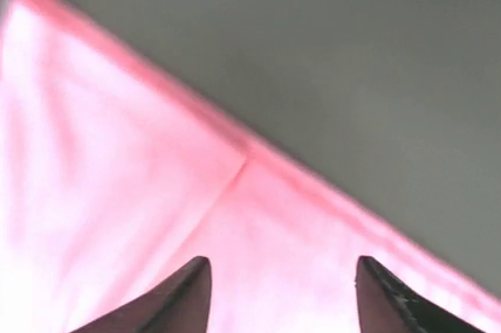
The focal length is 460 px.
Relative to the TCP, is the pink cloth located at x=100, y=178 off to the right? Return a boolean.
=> False
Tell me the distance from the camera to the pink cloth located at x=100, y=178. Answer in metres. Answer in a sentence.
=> The estimated depth of the pink cloth located at x=100, y=178 from the camera is 0.218 metres.
